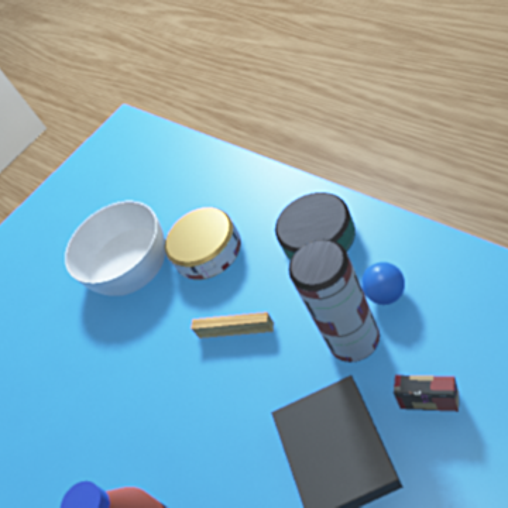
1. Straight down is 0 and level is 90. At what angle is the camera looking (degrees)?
43 deg
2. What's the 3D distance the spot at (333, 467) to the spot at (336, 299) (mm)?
144 millimeters
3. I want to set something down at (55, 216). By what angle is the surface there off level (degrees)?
0 deg
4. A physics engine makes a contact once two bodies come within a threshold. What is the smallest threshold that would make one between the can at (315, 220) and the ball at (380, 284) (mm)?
50 millimeters
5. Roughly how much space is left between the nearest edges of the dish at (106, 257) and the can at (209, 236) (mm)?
6 millimeters
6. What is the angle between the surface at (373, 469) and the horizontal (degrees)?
0 deg
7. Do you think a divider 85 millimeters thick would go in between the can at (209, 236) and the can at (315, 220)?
no
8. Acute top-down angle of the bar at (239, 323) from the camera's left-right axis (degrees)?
7 deg
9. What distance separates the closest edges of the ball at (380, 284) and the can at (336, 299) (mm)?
11 millimeters
